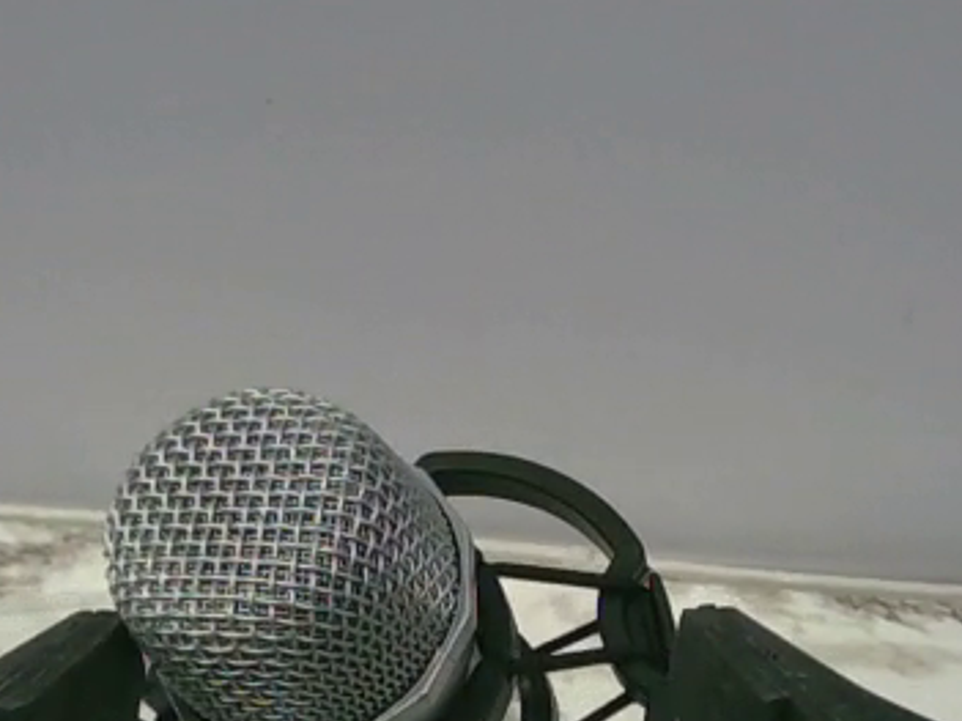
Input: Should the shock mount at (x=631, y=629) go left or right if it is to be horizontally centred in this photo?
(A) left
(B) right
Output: (A)
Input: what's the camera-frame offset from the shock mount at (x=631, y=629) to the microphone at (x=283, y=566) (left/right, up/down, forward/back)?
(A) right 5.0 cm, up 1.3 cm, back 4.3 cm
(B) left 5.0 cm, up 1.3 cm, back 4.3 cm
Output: (B)
